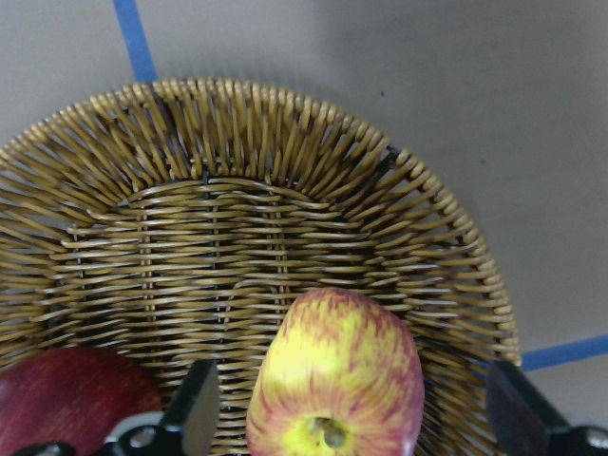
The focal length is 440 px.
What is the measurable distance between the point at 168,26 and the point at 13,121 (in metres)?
0.08

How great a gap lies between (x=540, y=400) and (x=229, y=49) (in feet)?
0.59

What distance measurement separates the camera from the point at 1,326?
0.19 metres

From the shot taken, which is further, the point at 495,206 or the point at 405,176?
the point at 495,206

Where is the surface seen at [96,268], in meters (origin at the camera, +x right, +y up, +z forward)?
(-0.098, -0.019, 0.203)

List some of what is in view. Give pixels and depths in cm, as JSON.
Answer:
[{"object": "apple", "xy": [332, 379], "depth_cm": 14.1}]

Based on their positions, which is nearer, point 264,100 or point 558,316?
point 264,100

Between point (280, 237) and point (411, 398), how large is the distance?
0.285 feet

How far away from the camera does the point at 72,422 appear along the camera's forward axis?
0.16 meters

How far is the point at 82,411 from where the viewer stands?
0.16 meters

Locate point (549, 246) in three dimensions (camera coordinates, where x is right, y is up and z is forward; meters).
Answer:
(0.117, -0.009, 0.213)

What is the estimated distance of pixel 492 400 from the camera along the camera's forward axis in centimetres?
13.9

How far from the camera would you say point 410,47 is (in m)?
0.20

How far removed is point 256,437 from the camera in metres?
0.15

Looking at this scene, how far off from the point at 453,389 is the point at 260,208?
0.12 meters

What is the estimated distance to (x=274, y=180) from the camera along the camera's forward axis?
0.643ft

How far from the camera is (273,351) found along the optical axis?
15.6 cm
